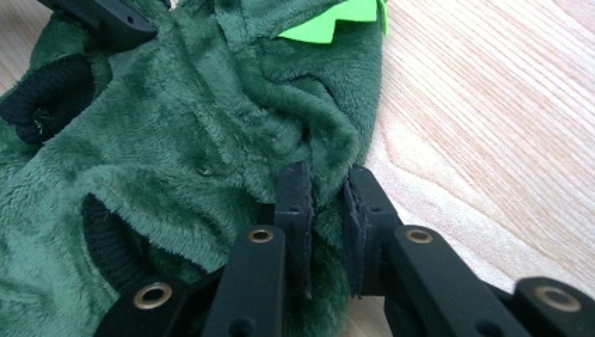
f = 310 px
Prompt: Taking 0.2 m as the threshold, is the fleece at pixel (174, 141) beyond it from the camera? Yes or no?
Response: no

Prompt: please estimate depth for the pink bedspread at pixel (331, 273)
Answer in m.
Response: pink bedspread not found

